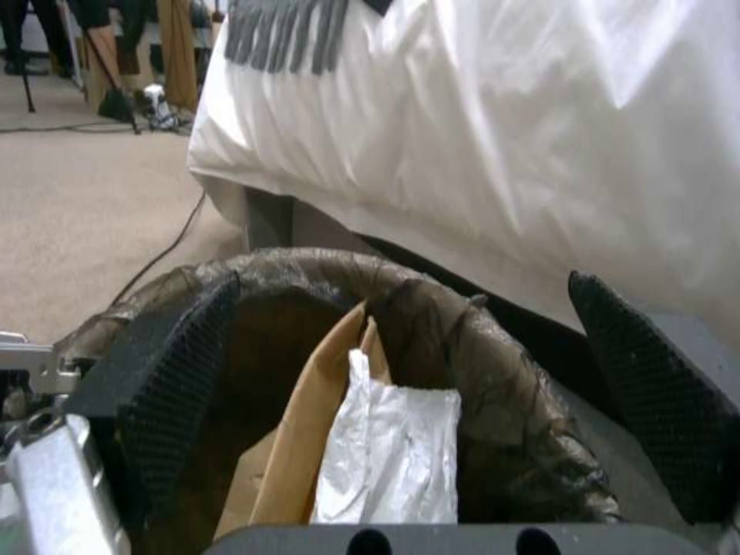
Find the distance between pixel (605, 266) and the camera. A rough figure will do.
I'd say 284mm.

